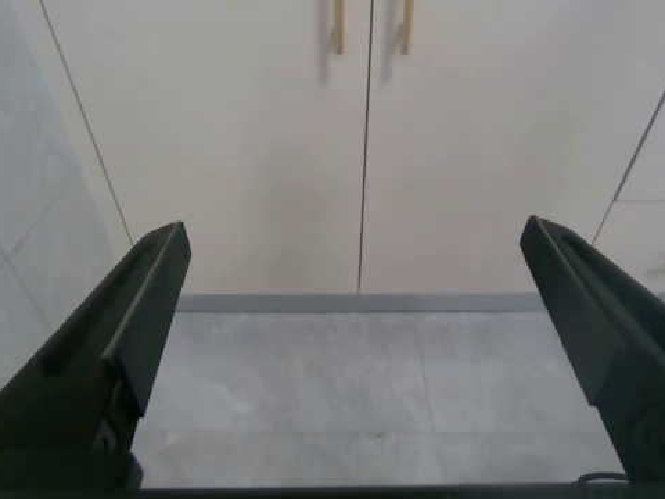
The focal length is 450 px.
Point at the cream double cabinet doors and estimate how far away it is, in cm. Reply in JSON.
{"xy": [297, 139], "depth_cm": 67.2}
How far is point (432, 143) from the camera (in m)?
0.673
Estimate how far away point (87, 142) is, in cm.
68.0
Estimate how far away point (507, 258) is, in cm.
82.8
